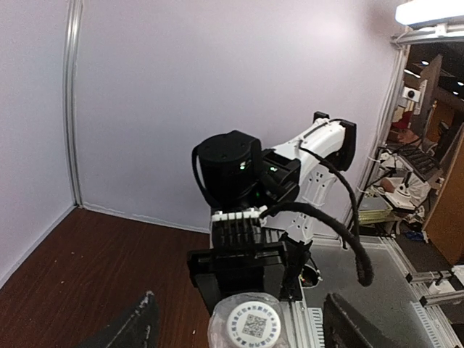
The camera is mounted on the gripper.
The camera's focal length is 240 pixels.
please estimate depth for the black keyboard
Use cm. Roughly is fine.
63 centimeters
